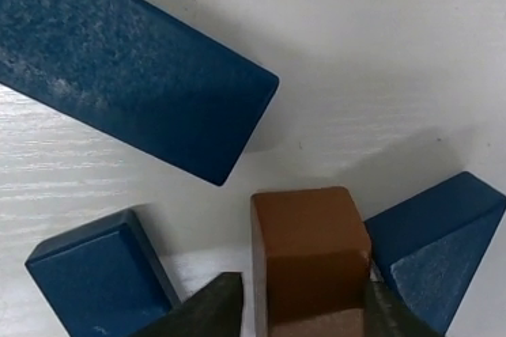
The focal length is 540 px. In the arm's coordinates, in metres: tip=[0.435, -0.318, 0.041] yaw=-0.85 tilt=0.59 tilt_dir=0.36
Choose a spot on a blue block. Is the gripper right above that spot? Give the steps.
Blue block: pixel (65, 38)
Spot straight below the gripper: (299, 287)
Error right in the picture: about -0.051 m
Error up in the picture: about 0.065 m
Picture right, in the arm's axes = (cos(yaw), sin(yaw)) = (cos(-0.85), sin(-0.85)) = (0.660, -0.751)
Picture up, in the arm's axes = (-sin(yaw), cos(yaw)) = (0.751, 0.660)
Move = error right * picture right + error up * picture up = -0.051 * (0.660, -0.751) + 0.065 * (0.751, 0.660) = (0.015, 0.081) m
Goal = tip + move = (0.435, -0.318) + (0.015, 0.081) = (0.450, -0.237) m
Length of the move = sqrt(0.015^2 + 0.081^2) = 0.082 m
Lined up (within 0.02 m)? 0.082 >= 0.02, so no
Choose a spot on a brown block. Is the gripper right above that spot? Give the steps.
Brown block: pixel (310, 239)
Spot straight below the gripper: (299, 287)
Error right in the picture: about 0.000 m
Error up in the picture: about 0.018 m
Picture right, in the arm's axes = (cos(yaw), sin(yaw)) = (cos(-0.85), sin(-0.85)) = (0.660, -0.751)
Picture up, in the arm's axes = (-sin(yaw), cos(yaw)) = (0.751, 0.660)
Move = error right * picture right + error up * picture up = 0.000 * (0.660, -0.751) + 0.018 * (0.751, 0.660) = (0.014, 0.012) m
Goal = tip + move = (0.435, -0.318) + (0.014, 0.012) = (0.449, -0.306) m
Length of the move = sqrt(0.014^2 + 0.012^2) = 0.018 m
Lined up (within 0.02 m)? 0.018 < 0.02, so yes
